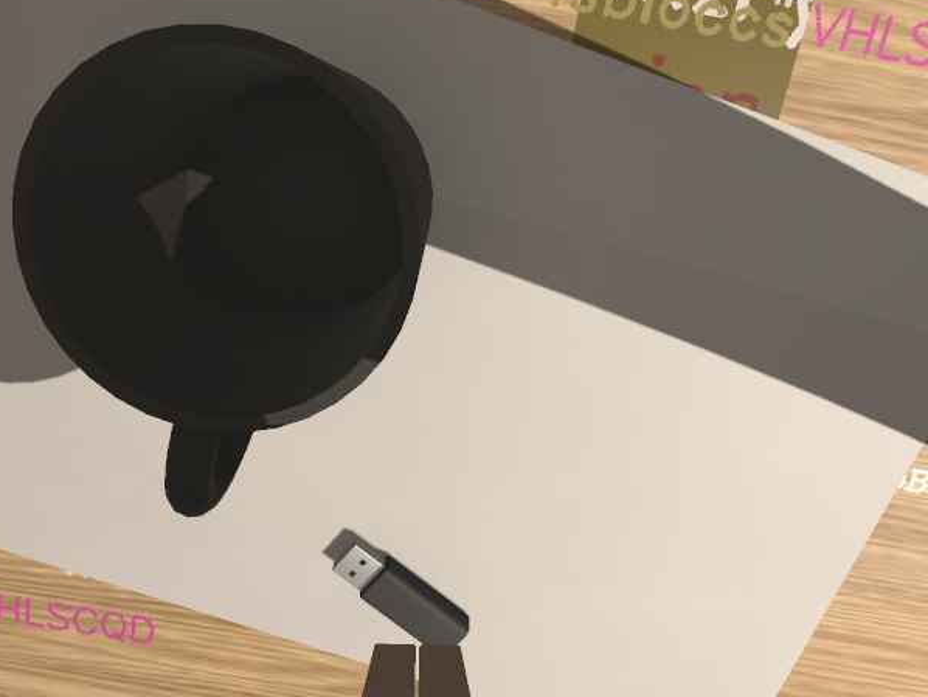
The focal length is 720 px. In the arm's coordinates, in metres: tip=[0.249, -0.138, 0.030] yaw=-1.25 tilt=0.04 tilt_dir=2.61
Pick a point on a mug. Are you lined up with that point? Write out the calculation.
Mug: at (221, 235)
Where the gripper would land: (432, 445)
Offset right in the picture ≈ -0.061 m
Offset up in the picture ≈ 0.064 m
Picture right, in the arm's axes = (cos(yaw), sin(yaw)) = (cos(-1.25), sin(-1.25)) = (0.315, -0.949)
Picture up, in the arm's axes = (-sin(yaw), cos(yaw)) = (0.949, 0.315)
Move = offset right × picture right + offset up × picture up = -0.061 × (0.315, -0.949) + 0.064 × (0.949, 0.315) = (0.042, 0.078) m
Target = tip + move = (0.249, -0.138) + (0.042, 0.078) = (0.291, -0.060) m
Length of the move = √(0.042² + 0.078²) = 0.089 m
Lined up (within 0.02 m)? 0.089 ≥ 0.02, so no
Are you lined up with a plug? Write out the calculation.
Plug: at (402, 596)
Where the gripper would land: (432, 445)
Offset right in the picture ≈ -0.007 m
Offset up in the picture ≈ -0.047 m
Picture right, in the arm's axes = (cos(yaw), sin(yaw)) = (cos(-1.25), sin(-1.25)) = (0.315, -0.949)
Picture up, in the arm's axes = (-sin(yaw), cos(yaw)) = (0.949, 0.315)
Move = offset right × picture right + offset up × picture up = -0.007 × (0.315, -0.949) + (-0.047) × (0.949, 0.315) = (-0.047, -0.008) m
Target = tip + move = (0.249, -0.138) + (-0.047, -0.008) = (0.202, -0.146) m
Length of the move = √((-0.047)² + (-0.008)²) = 0.048 m
Lined up (within 0.02 m)? 0.048 ≥ 0.02, so no
